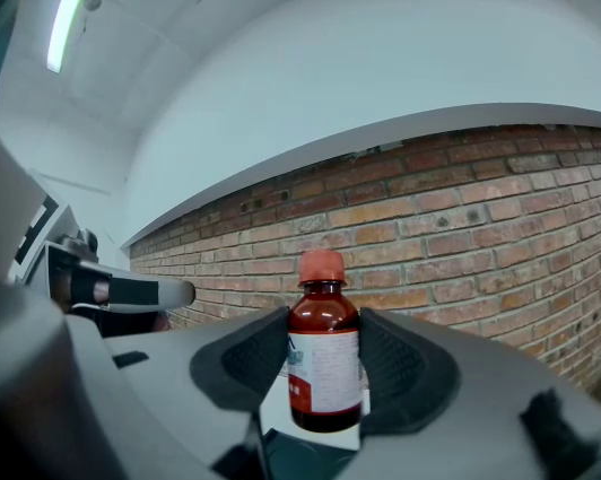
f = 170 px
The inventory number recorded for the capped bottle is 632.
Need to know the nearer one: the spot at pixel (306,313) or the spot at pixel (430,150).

the spot at pixel (306,313)

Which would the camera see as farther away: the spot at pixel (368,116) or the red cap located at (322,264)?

the spot at pixel (368,116)

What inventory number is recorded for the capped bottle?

The inventory number is 632.

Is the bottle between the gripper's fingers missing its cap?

No, the bottle has its cap on.

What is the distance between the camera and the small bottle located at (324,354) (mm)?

87 mm

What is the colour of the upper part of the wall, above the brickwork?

White.

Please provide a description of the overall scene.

A small brown bottle with a red cap and a white and red label is positioned between the dark fingers of a gripper. Behind it is a wall with exposed brick below and a plain white surface above. A bright elongated light is visible at the upper left, and some grey and black equipment appears at the left side.

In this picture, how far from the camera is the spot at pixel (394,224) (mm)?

394 mm

